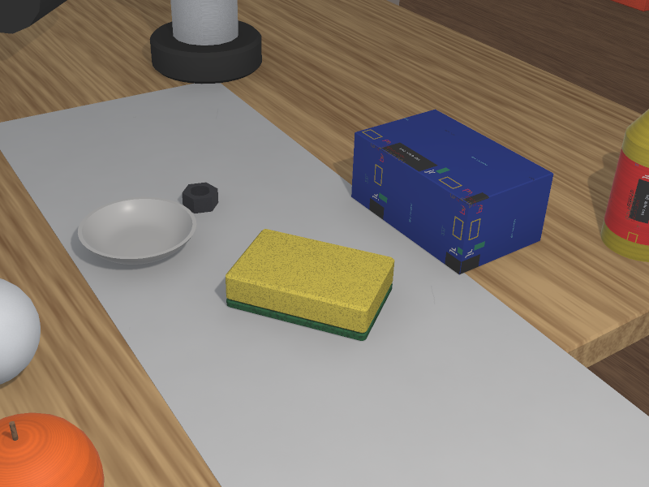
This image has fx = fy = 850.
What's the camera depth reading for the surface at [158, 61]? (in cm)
92.4 cm.
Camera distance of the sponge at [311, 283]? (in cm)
57.1 cm.
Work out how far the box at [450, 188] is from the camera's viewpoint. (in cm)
61.5 cm.
